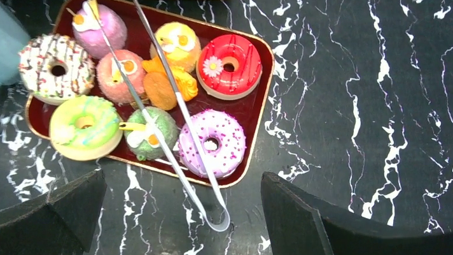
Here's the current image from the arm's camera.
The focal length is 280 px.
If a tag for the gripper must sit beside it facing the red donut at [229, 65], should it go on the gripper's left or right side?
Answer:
Right
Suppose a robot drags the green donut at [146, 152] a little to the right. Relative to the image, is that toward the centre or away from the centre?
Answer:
Toward the centre
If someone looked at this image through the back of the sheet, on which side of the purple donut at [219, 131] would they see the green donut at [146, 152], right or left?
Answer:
Right
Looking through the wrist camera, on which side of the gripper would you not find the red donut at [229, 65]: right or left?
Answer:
Left
